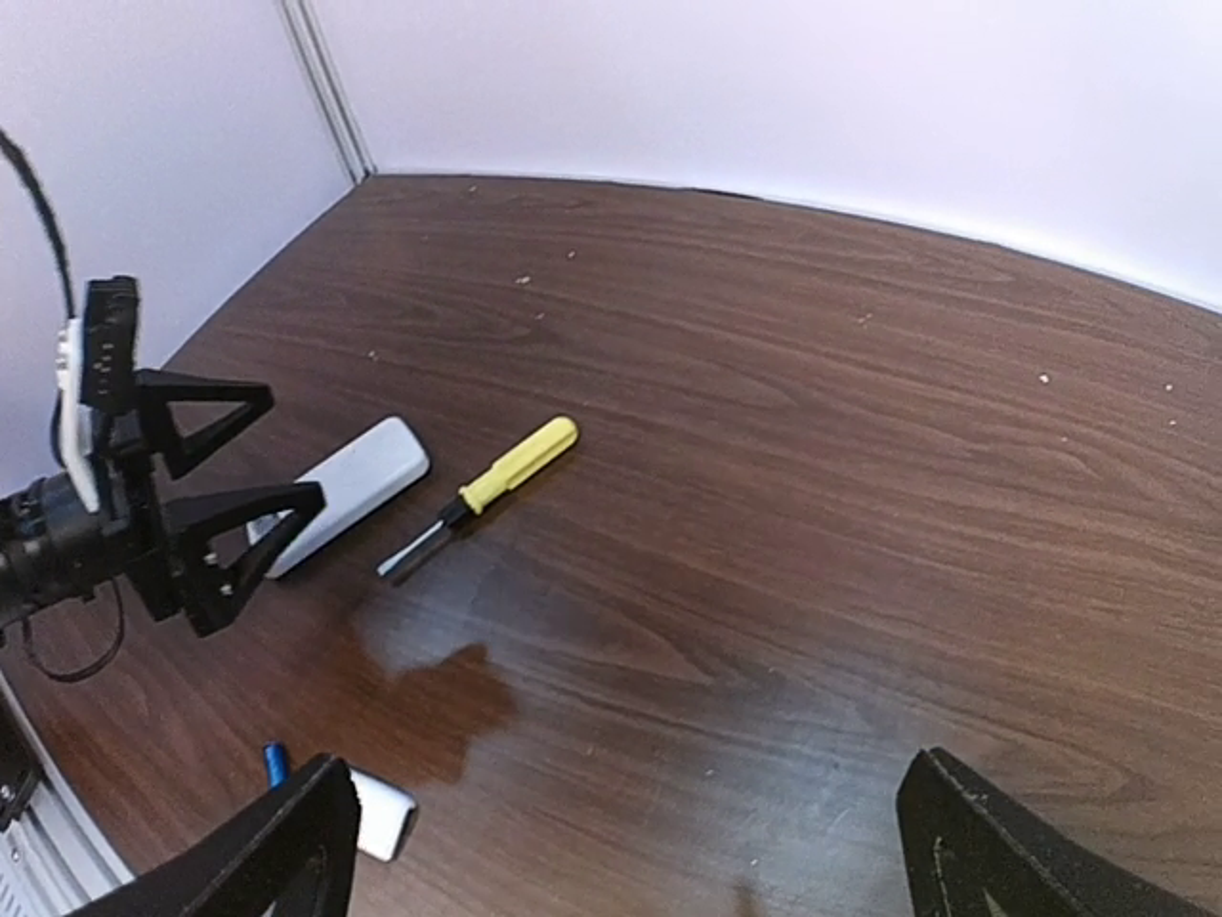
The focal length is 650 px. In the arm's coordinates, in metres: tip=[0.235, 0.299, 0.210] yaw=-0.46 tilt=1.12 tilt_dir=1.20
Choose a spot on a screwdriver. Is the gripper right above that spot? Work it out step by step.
Screwdriver: at (554, 438)
Spot straight below the gripper: (710, 870)
Gap right in the image ≈ -0.075 m
Gap up in the image ≈ 0.244 m
Image right, in the arm's axes = (cos(yaw), sin(yaw)) = (cos(-0.46), sin(-0.46)) = (0.896, -0.444)
Image up, in the arm's axes = (-sin(yaw), cos(yaw)) = (0.444, 0.896)
Move = gap right · image right + gap up · image up = -0.075 · (0.896, -0.444) + 0.244 · (0.444, 0.896) = (0.041, 0.252) m
Goal = tip + move = (0.235, 0.299) + (0.041, 0.252) = (0.276, 0.551) m
Distance to move = √(0.041² + 0.252²) = 0.255 m
Lined up (within 0.02 m)? 0.255 ≥ 0.02, so no
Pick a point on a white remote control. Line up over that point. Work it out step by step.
White remote control: at (384, 459)
Spot straight below the gripper: (710, 870)
Gap right in the image ≈ -0.187 m
Gap up in the image ≈ 0.239 m
Image right, in the arm's axes = (cos(yaw), sin(yaw)) = (cos(-0.46), sin(-0.46)) = (0.896, -0.444)
Image up, in the arm's axes = (-sin(yaw), cos(yaw)) = (0.444, 0.896)
Move = gap right · image right + gap up · image up = -0.187 · (0.896, -0.444) + 0.239 · (0.444, 0.896) = (-0.061, 0.297) m
Goal = tip + move = (0.235, 0.299) + (-0.061, 0.297) = (0.174, 0.596) m
Distance to move = √((-0.061)² + 0.297²) = 0.303 m
Lined up before the move (within 0.02 m)? 0.303 ≥ 0.02, so no
